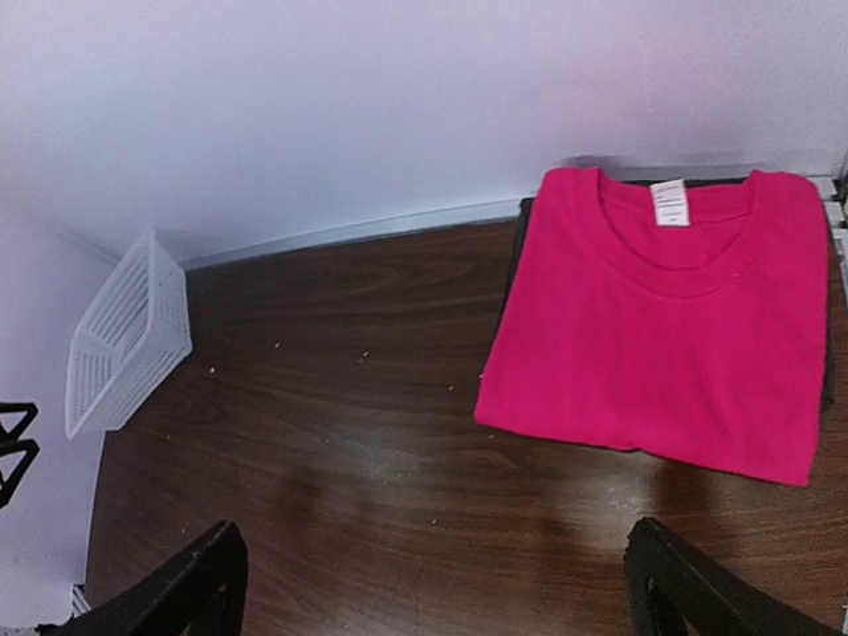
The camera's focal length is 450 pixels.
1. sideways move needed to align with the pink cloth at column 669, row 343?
6in right
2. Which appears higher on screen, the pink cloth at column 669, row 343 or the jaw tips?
the pink cloth at column 669, row 343
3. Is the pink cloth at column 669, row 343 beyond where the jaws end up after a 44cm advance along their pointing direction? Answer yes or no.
no
